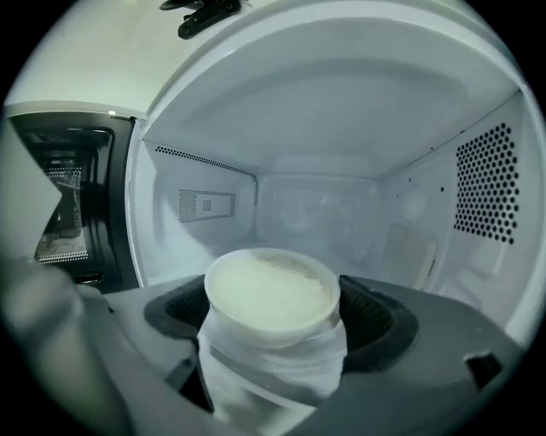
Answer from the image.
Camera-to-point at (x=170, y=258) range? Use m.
From the lens, the point at (x=170, y=258) is about 0.148 m away.
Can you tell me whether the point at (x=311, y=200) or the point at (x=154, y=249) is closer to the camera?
Of the point at (x=311, y=200) and the point at (x=154, y=249), nearest the camera position is the point at (x=154, y=249).
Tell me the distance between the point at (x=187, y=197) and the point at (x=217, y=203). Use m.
Measured point to point, the point at (x=187, y=197) and the point at (x=217, y=203) are 0.063 m apart.
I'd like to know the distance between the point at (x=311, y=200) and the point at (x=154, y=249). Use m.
Measured point to point, the point at (x=311, y=200) and the point at (x=154, y=249) are 0.302 m apart.
